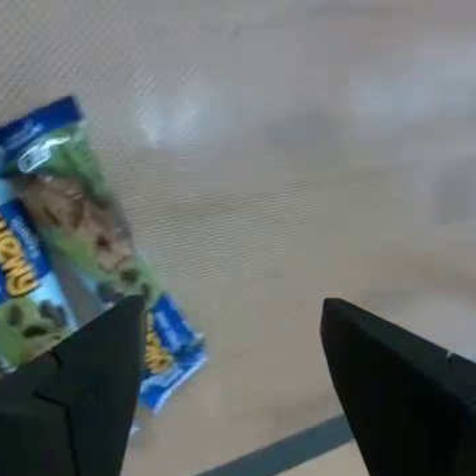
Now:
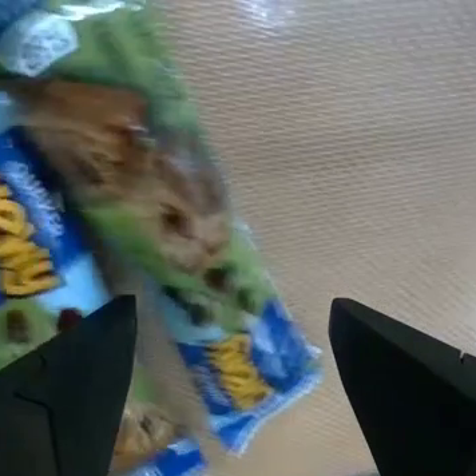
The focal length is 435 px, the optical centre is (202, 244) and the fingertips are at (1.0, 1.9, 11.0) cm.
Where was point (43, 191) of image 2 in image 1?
[28, 232]
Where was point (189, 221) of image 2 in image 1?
[110, 244]
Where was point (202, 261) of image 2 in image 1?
[117, 266]
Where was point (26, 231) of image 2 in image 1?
[19, 254]
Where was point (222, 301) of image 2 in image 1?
[131, 291]
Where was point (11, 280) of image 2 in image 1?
[11, 284]
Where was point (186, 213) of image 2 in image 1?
[109, 240]
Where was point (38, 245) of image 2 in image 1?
[26, 262]
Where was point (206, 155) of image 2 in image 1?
[117, 210]
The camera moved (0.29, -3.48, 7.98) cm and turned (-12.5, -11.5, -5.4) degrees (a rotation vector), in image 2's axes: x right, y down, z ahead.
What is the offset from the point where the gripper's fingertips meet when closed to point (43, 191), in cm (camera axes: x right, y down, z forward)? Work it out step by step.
Match in image 1: (28, 232)
Lens distortion: small
Without the rotation = (28, 232) rotated by (12.5, 11.5, 5.4) degrees = (125, 126)
Disparity in x = 125 - 43 = 82 px
Pixels from centre = 125 - 202 = -77 px
Depth = (focal length * move right - pixels from centre * move ahead) / disparity = (435 * 0.29 - (-77) * 7.98) / 82 = (126.15 - (-614.46)) / 82 = 740.61 / 82 = 9.0 cm
Right of the camera = (x - centre x) * depth / focal length = (43 - 202) * 9.0 / 435 = -3.3 cm
Down from the camera = (y - centre y) * depth / focal length = (191 - 244) * 9.0 / 435 = -1.1 cm
From the fingertips = (right, down, depth) - fingertips = (-3.3, -1.1, 9.0) - (1.0, 1.9, 11.0) = (-4.3, -3.0, -2.0) cm
Between the fingers? no
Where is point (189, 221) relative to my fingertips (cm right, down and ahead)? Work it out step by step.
Match in image 1: (110, 244)
Lens distortion: small
Without the rotation = (110, 244) rotated by (12.5, 11.5, 5.4) degrees = (203, 144)
Disparity in y = 144 - 221 = -77 px
Pixels from centre = 144 - 244 = -100 px
Depth = (focal length * move down - pixels from centre * move ahead) / disparity = (435 * (-3.48) - (-100) * 7.98) / (-77) = (-1513.8 - (-798)) / (-77) = -715.8 / (-77) = 9.3 cm
Right of the camera = (x - centre x) * depth / focal length = (189 - 202) * 9.3 / 435 = -0.3 cm
Down from the camera = (y - centre y) * depth / focal length = (221 - 244) * 9.3 / 435 = -0.5 cm
From the fingertips = (right, down, depth) - fingertips = (-0.3, -0.5, 9.3) - (1.0, 1.9, 11.0) = (-1.3, -2.4, -1.7) cm
Between the fingers? no
